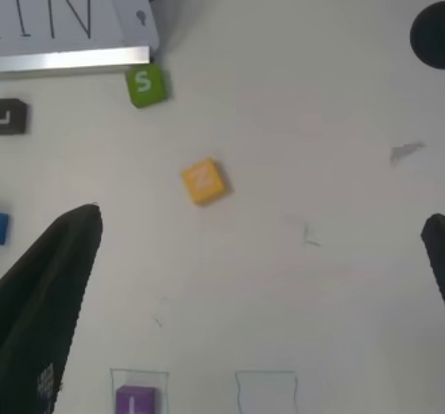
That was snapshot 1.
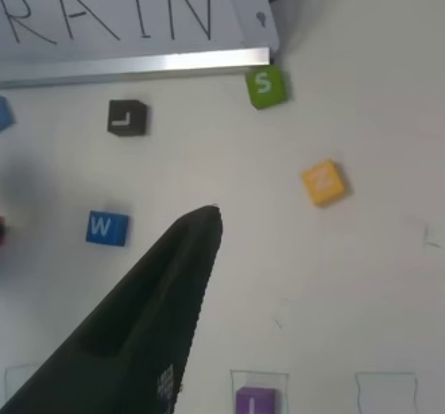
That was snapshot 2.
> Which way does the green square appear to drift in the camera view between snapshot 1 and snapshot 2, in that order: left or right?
Right
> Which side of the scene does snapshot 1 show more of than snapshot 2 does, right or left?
Right
